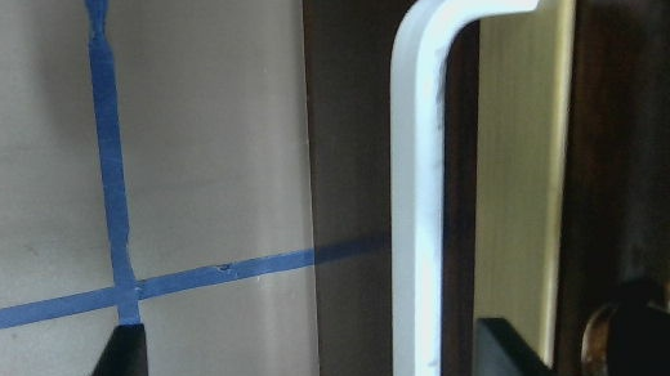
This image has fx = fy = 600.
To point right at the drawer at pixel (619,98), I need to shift 0.06m right and 0.07m up.
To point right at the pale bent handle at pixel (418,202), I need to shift 0.02m right and 0.04m up.
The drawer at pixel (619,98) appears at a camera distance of 0.13m.
